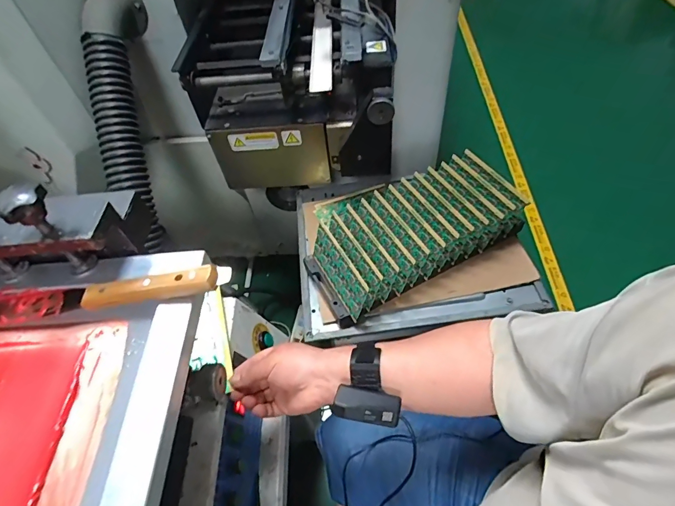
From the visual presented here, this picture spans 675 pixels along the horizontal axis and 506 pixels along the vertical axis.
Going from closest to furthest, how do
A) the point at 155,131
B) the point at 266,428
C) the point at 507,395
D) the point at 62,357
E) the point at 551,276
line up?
1. the point at 62,357
2. the point at 507,395
3. the point at 266,428
4. the point at 155,131
5. the point at 551,276

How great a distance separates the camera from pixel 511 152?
1.84 meters

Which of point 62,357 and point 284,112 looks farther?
point 284,112

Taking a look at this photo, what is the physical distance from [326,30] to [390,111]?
0.852ft

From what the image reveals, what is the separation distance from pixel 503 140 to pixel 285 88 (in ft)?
4.91

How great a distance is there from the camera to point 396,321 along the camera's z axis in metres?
0.71

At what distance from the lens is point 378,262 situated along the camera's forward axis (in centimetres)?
68.8

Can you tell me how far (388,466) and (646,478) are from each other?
1.538 feet

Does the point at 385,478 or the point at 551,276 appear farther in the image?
the point at 551,276

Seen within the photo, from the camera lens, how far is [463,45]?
2.35m

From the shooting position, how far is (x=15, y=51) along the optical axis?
628mm

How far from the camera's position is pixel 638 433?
225mm

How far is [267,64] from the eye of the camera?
0.61m

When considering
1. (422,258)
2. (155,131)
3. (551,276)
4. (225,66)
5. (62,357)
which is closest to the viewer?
(62,357)

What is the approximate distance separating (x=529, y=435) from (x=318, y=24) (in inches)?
32.66

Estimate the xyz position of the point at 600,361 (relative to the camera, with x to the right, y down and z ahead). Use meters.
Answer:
(0.187, 0.077, 0.270)

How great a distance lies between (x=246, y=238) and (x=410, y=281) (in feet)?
2.60

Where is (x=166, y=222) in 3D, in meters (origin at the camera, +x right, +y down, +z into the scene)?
(-0.551, -0.099, 1.247)

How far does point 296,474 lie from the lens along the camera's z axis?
108.9cm

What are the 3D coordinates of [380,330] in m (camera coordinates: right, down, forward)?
(0.079, 0.143, 0.709)

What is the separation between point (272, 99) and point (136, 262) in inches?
22.22

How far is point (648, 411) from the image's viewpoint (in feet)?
0.73

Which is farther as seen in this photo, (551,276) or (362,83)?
(551,276)
